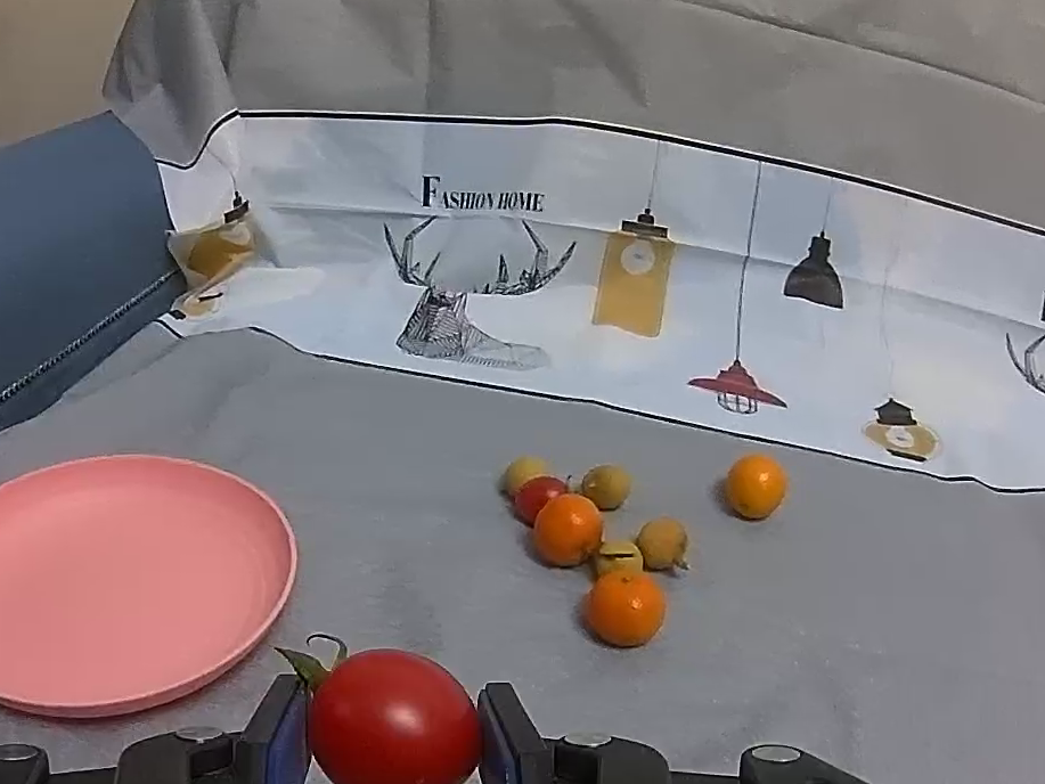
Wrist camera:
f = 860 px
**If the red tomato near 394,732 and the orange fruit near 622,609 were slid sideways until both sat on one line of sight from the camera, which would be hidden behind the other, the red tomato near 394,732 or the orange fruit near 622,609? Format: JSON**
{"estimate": "the orange fruit"}

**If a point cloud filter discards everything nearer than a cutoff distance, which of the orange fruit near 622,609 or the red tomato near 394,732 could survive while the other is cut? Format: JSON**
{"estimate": "the orange fruit"}

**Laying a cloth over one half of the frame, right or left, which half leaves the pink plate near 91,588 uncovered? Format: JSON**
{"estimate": "right"}

